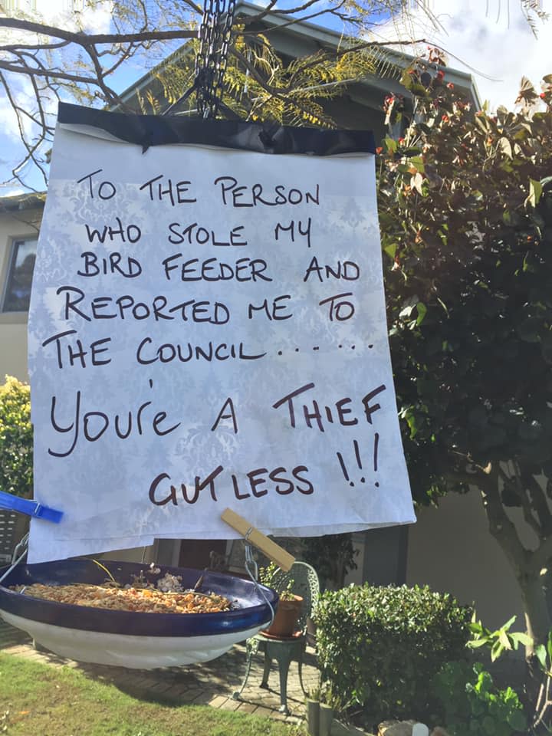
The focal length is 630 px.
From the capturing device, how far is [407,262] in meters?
3.06

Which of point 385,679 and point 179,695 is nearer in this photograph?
point 385,679

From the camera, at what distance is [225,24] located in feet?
6.25

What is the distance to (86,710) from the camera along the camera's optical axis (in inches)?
183

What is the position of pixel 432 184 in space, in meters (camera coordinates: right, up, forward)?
(0.74, 0.87, 2.96)

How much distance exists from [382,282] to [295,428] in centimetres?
43

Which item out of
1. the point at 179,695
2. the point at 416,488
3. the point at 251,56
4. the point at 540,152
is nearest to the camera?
the point at 540,152

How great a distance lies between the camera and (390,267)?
11.1ft

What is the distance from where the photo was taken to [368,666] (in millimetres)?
4234

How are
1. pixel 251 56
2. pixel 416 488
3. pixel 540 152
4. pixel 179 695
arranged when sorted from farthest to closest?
1. pixel 251 56
2. pixel 179 695
3. pixel 416 488
4. pixel 540 152

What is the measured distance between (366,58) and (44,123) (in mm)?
2735

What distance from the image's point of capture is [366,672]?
167 inches

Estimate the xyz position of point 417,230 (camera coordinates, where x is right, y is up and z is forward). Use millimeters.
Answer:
(709, 690, 3139)

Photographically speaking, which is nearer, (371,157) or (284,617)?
(371,157)

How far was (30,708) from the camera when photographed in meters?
4.58

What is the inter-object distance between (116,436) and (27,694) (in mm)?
4452

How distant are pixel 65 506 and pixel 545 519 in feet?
12.2

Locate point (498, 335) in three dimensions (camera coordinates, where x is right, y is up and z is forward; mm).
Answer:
(1150, 168, 3234)

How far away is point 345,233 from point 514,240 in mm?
1941

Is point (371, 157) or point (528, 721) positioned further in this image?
point (528, 721)

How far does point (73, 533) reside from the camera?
1.33 metres

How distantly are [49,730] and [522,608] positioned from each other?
14.7 ft

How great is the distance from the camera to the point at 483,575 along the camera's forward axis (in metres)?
6.50
